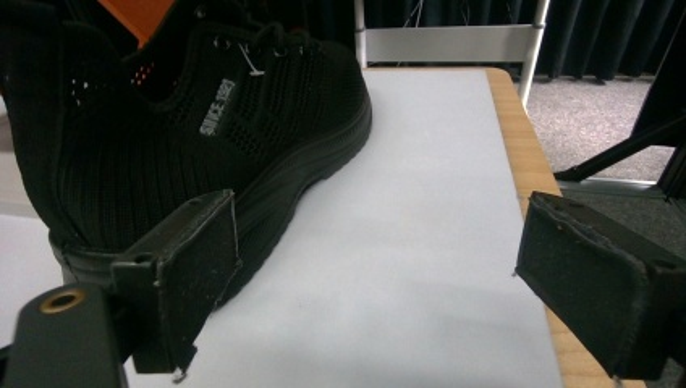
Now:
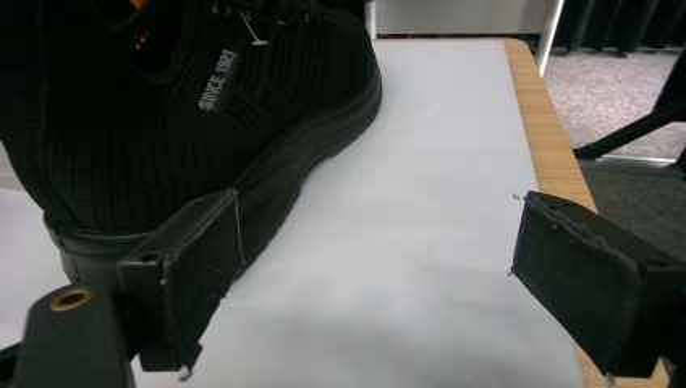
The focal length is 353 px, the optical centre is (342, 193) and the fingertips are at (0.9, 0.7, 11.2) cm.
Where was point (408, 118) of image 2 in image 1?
[397, 143]
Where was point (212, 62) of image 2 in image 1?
[213, 90]
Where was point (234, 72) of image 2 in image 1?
[233, 99]
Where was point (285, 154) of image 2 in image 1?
[280, 176]
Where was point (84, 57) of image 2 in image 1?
[98, 87]
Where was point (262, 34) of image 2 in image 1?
[260, 65]
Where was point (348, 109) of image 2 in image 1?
[340, 134]
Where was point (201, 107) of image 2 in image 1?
[202, 132]
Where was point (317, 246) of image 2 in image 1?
[312, 264]
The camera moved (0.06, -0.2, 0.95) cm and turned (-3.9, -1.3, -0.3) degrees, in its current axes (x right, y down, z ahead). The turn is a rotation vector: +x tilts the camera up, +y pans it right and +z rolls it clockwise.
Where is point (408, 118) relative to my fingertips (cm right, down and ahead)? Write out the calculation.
Same point in image 1: (397, 143)
Lens distortion: small
Without the rotation = (397, 143) rotated by (3.9, 1.3, 0.3) degrees = (406, 118)
Disparity in x = 406 - 408 = -2 px, too small to triangulate
Depth ≈ 25.9 cm
Right of the camera = (x - centre x) * depth / focal length = (408 - 342) * 25.9 / 353 = 4.8 cm
Down from the camera = (y - centre y) * depth / focal length = (118 - 193) * 25.9 / 353 = -5.5 cm
Offset = (right, down, depth) - fingertips = (4.8, -5.5, 25.9) - (0.9, 0.7, 11.2) = (3.9, -6.2, 14.7) cm
Between the fingers? no
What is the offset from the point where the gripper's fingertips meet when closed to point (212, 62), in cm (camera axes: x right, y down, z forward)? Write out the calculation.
Same point in image 1: (213, 90)
Lens distortion: small
Without the rotation = (213, 90) rotated by (3.9, 1.3, 0.3) degrees = (220, 64)
Disparity in x = 220 - 212 = 8 px, too small to triangulate
Depth ≈ 17.5 cm
Right of the camera = (x - centre x) * depth / focal length = (212 - 342) * 17.5 / 353 = -6.4 cm
Down from the camera = (y - centre y) * depth / focal length = (62 - 193) * 17.5 / 353 = -6.5 cm
Offset = (right, down, depth) - fingertips = (-6.4, -6.5, 17.5) - (0.9, 0.7, 11.2) = (-7.3, -7.2, 6.3) cm
Between the fingers? no
